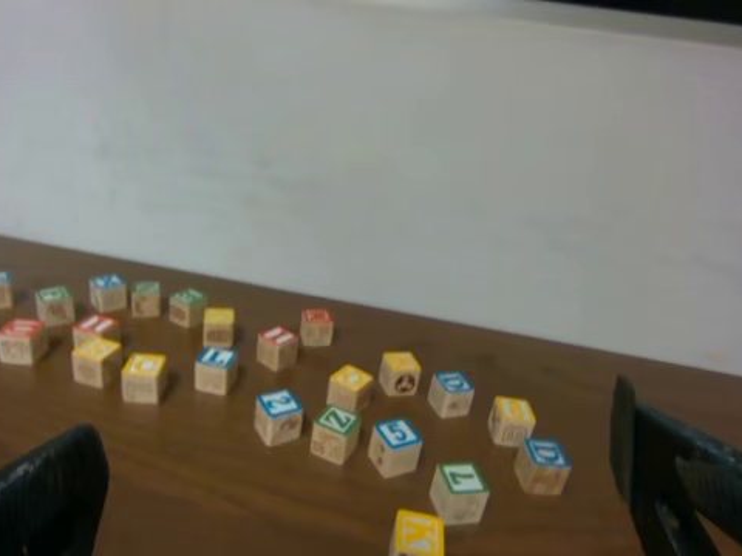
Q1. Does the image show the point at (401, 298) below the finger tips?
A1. no

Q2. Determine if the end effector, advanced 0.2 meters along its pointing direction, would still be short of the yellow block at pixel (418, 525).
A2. no

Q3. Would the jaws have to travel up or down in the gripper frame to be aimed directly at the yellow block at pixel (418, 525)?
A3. down

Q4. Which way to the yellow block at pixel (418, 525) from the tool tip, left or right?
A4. right

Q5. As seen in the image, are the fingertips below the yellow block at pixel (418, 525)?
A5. no

